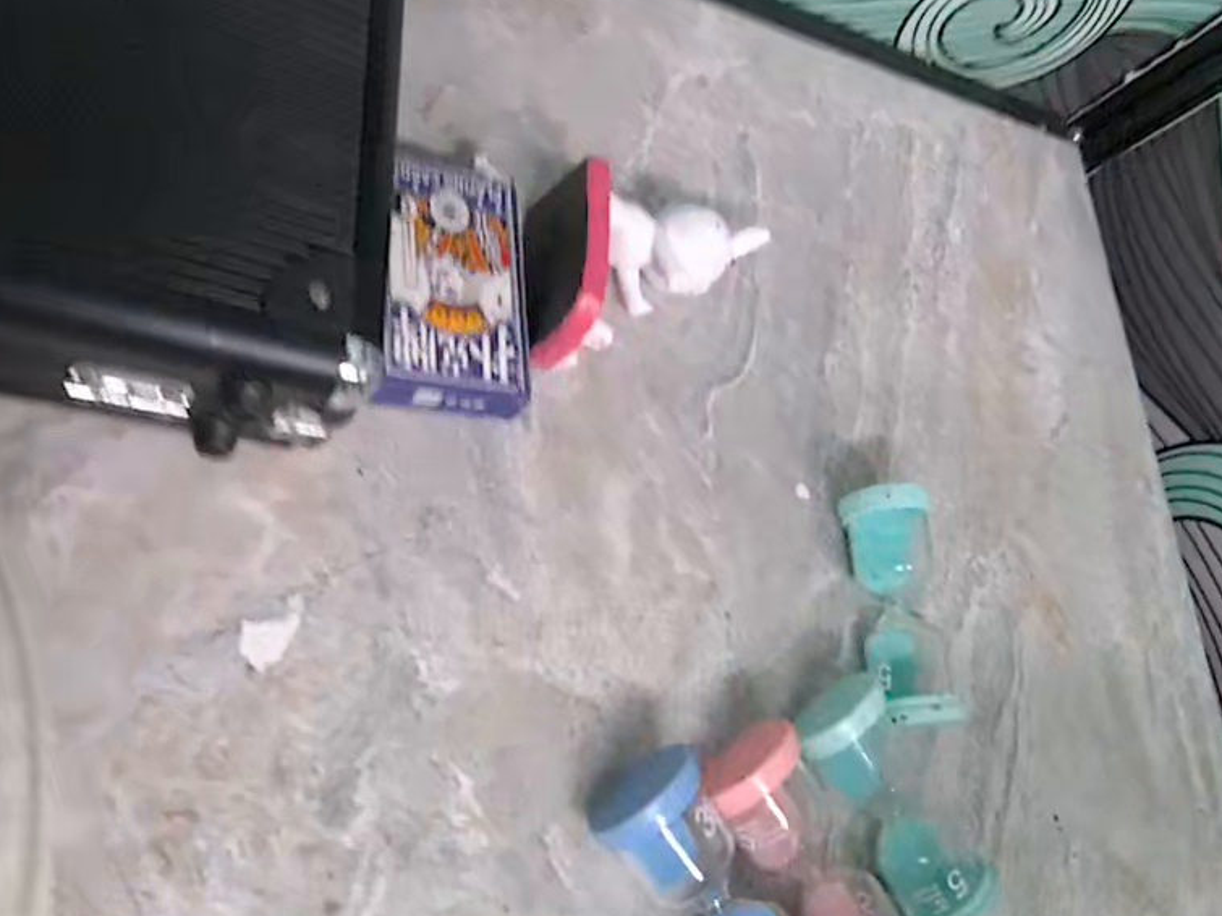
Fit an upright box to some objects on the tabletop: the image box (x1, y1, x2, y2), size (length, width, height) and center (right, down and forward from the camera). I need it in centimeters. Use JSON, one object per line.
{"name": "red and black object", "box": [523, 159, 612, 372], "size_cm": [6.9, 1.6, 5.1], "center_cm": [-2.2, -6.7, 43.1]}

